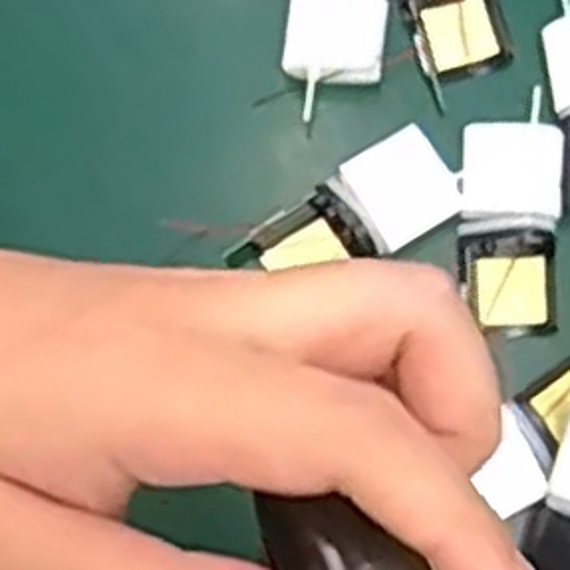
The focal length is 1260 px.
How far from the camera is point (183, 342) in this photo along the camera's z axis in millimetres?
229

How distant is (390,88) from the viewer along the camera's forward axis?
19.08 inches

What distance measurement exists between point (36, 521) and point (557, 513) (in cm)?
24.5

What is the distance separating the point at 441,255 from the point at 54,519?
26.6 cm

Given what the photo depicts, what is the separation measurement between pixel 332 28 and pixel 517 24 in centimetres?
7.2

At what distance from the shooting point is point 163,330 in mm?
232

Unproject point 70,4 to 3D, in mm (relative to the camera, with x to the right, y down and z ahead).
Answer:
(-84, -110, 501)

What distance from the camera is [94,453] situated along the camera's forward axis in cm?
22.8

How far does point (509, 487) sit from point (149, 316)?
0.24 m

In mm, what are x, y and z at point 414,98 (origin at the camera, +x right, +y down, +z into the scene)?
(50, -72, 484)

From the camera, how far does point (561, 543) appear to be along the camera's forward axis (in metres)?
0.43

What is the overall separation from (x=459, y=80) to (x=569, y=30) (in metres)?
0.05

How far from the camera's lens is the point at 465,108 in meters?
0.48

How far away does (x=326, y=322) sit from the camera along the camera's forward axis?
9.29 inches

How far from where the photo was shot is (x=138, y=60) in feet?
1.64

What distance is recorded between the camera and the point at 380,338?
236 millimetres

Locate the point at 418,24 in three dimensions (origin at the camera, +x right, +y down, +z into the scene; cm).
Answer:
(5.2, -10.1, 48.6)
